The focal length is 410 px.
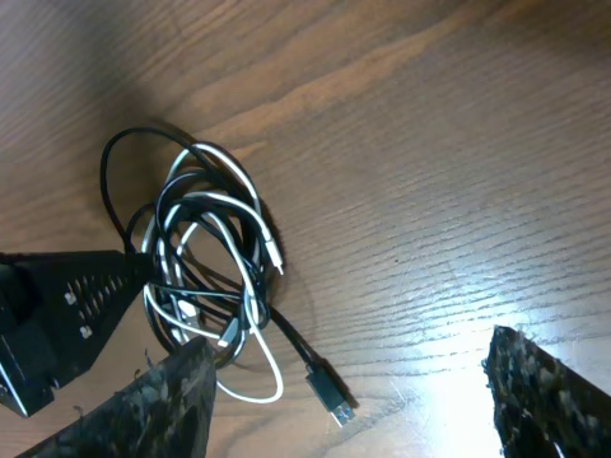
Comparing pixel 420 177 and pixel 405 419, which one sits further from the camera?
pixel 405 419

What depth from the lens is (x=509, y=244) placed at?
20.4 centimetres

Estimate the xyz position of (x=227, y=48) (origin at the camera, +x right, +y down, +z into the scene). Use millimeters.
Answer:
(-48, -112, 260)

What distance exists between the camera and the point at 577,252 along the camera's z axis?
0.620ft

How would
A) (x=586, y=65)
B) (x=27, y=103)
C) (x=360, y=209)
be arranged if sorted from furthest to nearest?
(x=27, y=103) → (x=360, y=209) → (x=586, y=65)

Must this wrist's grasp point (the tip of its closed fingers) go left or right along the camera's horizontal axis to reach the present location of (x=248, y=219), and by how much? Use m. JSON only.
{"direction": "left", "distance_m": 0.044}

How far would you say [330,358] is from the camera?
0.898 ft

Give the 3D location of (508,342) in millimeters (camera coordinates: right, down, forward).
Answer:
(42, 24, 83)

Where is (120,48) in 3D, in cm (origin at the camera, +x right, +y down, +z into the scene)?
(-13.0, -12.8, 30.2)

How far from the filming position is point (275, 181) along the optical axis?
0.264 meters

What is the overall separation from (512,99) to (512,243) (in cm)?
7.1

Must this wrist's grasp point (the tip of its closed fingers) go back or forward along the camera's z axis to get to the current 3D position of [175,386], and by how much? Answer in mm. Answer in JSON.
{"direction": "back", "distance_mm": 17}

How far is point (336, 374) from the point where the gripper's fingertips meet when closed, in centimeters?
19.1

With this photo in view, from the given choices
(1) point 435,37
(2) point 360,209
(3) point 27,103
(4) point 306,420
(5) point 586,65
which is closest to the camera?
(5) point 586,65

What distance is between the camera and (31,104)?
1.195ft

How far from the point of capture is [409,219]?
22.7 cm

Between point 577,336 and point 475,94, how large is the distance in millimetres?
132

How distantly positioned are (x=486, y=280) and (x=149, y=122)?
249 millimetres

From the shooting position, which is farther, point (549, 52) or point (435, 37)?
point (435, 37)

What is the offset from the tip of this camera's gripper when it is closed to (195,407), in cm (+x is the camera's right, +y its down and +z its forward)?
(-3.0, 0.2, -0.8)

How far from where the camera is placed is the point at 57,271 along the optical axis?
23.3cm

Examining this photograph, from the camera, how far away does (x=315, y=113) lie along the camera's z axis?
0.790ft

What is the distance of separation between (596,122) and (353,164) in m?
0.121

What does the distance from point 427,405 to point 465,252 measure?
0.100 m

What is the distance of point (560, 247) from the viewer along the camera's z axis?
192mm

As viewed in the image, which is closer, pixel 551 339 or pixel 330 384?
pixel 551 339

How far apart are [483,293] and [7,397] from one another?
0.247m
